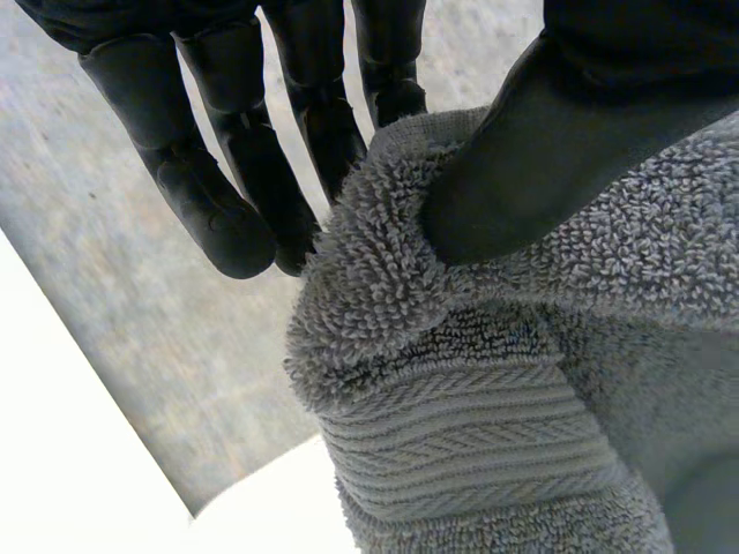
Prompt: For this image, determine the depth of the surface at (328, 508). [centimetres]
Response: 48.6 cm.

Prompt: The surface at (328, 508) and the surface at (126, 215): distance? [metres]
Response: 0.474 m.

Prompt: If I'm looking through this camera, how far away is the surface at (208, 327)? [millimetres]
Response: 661 mm.

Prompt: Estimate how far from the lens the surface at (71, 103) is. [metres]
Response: 0.613 m.

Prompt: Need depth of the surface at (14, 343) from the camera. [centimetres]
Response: 53.7 cm.

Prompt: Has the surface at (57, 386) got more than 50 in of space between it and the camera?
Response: No.

